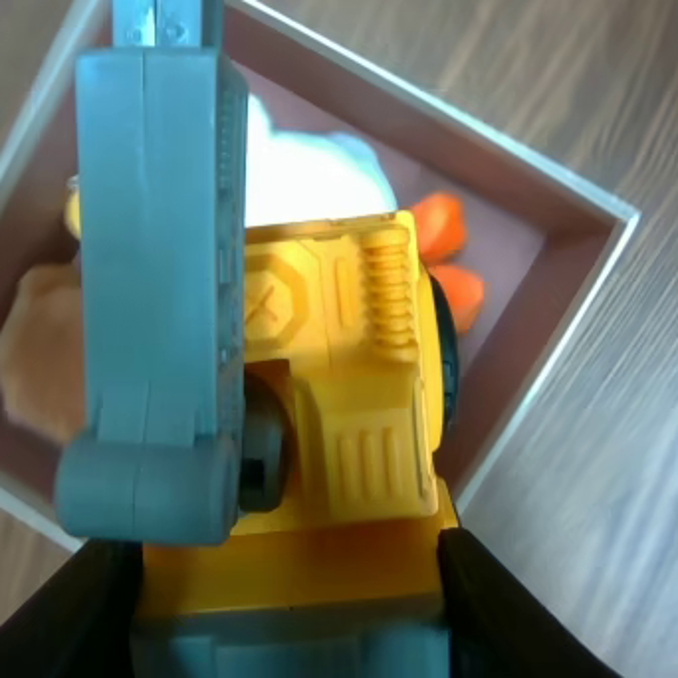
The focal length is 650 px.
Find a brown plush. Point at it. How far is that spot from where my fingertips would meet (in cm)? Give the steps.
Where the fingertips would meet: pixel (290, 551), depth: about 9.5 cm
Brown plush: pixel (40, 338), depth: about 22.8 cm
Ahead = object depth - fingertip depth = 22.8 - 9.5 = 13.3 cm
Right of the fingertips: about -9.0 cm
Down from the fingertips: about -2.8 cm
Straight-line distance = sqrt(ahead^2 + right^2 + down^2) = sqrt(13.3^2 + (-9.0)^2 + (-2.8)^2) = 16.3 cm
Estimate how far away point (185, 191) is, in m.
0.064
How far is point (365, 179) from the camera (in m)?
0.231
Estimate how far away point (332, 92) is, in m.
0.252
